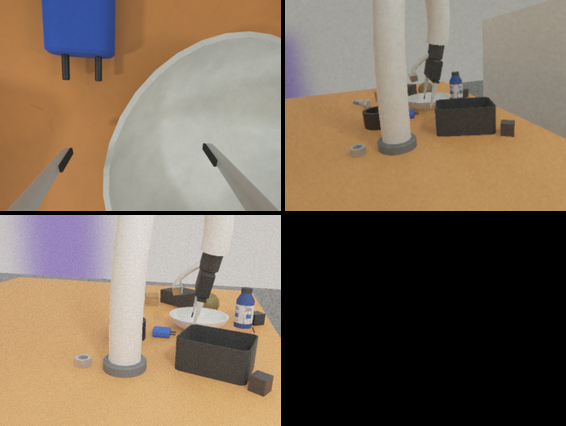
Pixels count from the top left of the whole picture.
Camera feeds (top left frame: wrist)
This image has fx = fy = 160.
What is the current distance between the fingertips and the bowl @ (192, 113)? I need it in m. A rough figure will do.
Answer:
around 0.06 m
